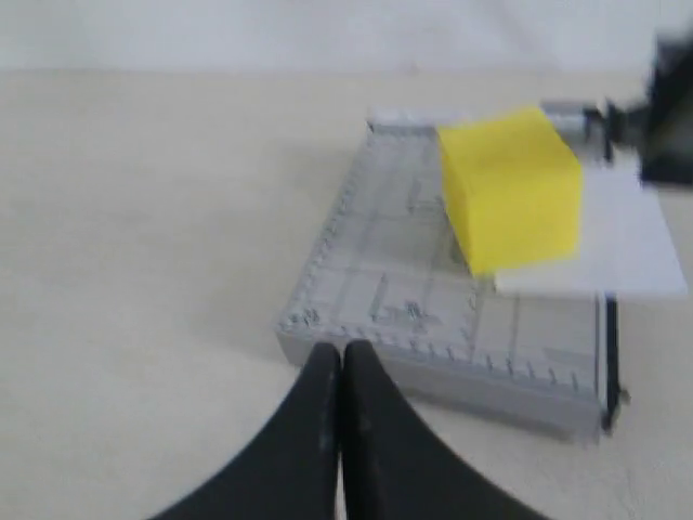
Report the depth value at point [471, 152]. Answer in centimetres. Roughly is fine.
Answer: It's roughly 30 centimetres from the lens.
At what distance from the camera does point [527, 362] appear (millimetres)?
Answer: Approximately 273 millimetres.
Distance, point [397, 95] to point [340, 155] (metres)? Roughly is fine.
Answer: Roughly 0.11 metres.
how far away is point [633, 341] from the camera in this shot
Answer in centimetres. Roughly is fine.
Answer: 31 centimetres from the camera.
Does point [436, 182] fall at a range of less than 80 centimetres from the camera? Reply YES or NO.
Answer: YES
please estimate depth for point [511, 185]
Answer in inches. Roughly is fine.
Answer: The depth is 11 inches.
